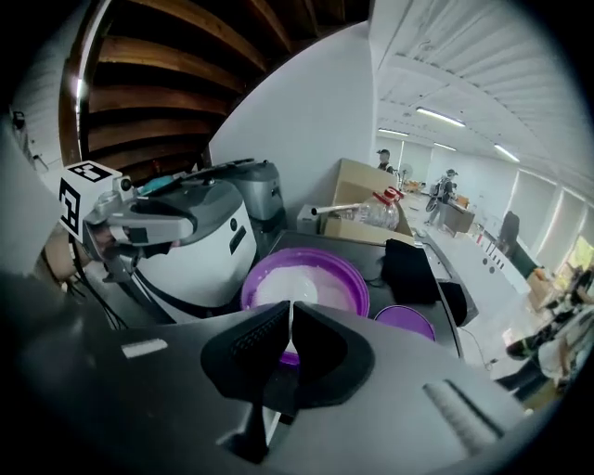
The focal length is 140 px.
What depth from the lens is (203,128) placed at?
106.3cm

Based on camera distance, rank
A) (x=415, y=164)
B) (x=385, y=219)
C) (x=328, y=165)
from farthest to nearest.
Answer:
(x=415, y=164) → (x=328, y=165) → (x=385, y=219)

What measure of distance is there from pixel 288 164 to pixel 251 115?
0.605 meters

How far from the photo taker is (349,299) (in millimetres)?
188

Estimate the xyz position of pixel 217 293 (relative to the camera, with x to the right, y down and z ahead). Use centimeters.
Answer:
(-27.6, 21.8, 44.4)

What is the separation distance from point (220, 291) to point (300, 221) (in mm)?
746

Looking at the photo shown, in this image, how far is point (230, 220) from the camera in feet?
1.632

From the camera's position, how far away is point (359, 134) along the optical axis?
3.313 feet

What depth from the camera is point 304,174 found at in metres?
1.302

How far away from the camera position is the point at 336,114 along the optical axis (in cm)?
95.1

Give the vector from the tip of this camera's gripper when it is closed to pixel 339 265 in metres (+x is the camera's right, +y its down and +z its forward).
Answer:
(0.079, 0.001, 0.113)

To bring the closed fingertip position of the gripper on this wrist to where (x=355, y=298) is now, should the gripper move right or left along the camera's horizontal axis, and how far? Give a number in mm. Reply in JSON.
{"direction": "right", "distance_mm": 93}

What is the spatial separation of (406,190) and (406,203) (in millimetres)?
1202

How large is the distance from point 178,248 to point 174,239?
10.57 inches

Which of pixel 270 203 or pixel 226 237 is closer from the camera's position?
pixel 226 237

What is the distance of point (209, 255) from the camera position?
15.68 inches

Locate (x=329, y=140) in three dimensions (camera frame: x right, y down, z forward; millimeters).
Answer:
(309, -813, 1087)

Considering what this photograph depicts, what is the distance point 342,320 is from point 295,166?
4.546ft

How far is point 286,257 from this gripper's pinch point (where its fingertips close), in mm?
135

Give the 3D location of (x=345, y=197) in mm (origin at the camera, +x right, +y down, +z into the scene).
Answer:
(439, -308, 1151)

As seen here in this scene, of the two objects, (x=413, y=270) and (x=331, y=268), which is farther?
(x=413, y=270)

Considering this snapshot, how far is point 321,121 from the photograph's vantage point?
1004mm

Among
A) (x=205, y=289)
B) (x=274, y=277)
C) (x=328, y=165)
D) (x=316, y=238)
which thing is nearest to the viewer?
(x=274, y=277)

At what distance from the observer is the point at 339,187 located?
3.664 feet

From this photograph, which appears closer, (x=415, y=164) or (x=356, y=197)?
(x=356, y=197)

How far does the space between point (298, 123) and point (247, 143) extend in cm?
54.0

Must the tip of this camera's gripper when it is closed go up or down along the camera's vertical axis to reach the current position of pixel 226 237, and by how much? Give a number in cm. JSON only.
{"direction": "up", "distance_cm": 3.8}
